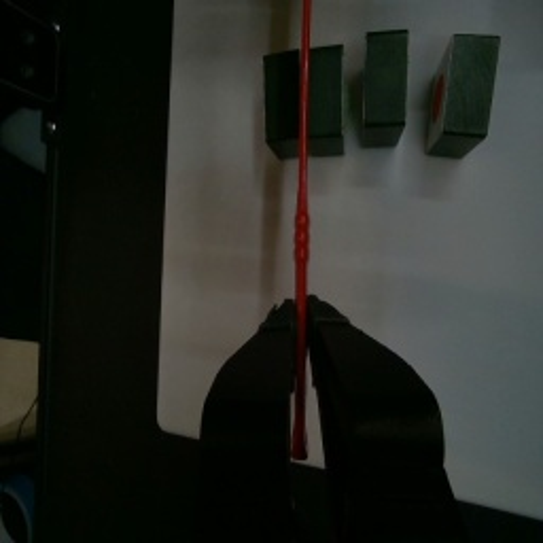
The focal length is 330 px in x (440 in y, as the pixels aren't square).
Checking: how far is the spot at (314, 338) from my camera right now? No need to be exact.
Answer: 4 inches
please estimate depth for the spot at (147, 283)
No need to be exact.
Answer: 9 inches
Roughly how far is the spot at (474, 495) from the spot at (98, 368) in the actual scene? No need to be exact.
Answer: 10 inches
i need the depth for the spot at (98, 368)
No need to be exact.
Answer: 10 inches
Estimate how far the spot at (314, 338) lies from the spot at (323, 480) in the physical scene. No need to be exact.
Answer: 5 inches
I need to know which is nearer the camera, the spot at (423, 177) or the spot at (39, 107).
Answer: The spot at (423, 177)
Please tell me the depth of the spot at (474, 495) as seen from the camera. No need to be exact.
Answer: 8 inches
